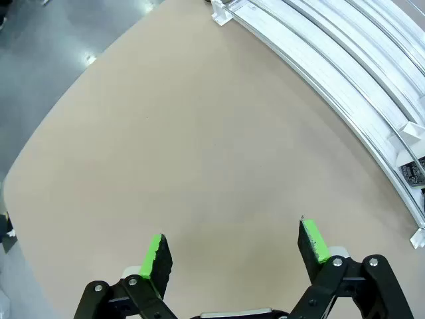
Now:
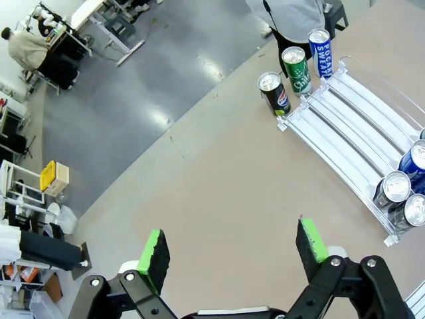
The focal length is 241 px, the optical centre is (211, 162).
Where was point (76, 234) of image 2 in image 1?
[1, 200]
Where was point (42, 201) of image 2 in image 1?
out of view
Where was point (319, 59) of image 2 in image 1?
out of view
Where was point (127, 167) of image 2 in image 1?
[45, 116]
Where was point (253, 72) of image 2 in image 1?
[191, 0]
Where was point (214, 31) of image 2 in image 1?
out of view
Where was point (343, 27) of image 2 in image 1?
out of view
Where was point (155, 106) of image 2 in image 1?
[76, 43]
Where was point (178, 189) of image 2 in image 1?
[49, 138]
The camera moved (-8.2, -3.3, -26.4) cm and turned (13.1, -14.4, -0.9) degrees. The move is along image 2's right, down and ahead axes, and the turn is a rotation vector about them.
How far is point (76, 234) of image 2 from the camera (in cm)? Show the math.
Match in image 1: (1, 200)
Lens distortion: too large to triangulate
Depth by eye ≈ 211.5 cm
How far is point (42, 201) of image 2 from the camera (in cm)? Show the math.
Match in image 1: out of view, so can't triangulate
Depth by eye ≈ 248.2 cm
